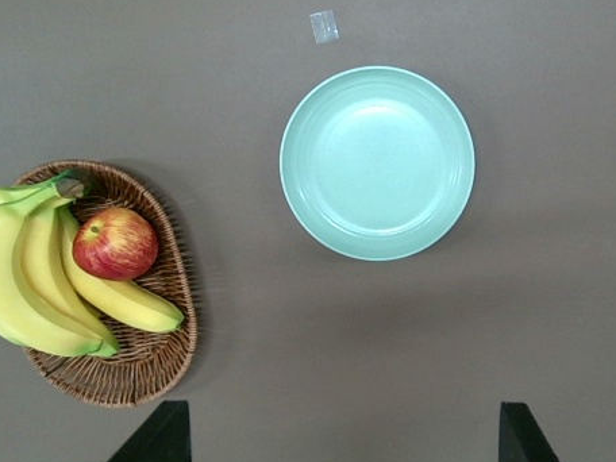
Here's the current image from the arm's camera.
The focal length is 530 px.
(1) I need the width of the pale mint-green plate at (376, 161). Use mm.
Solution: 198 millimeters.
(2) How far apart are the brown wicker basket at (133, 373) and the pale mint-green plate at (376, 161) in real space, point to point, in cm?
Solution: 36.9 centimeters.
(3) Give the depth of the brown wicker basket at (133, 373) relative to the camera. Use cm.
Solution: 59.6 centimeters.
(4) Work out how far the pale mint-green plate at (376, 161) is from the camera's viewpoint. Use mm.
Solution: 548 millimeters.
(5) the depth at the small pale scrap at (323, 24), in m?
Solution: 0.530 meters.
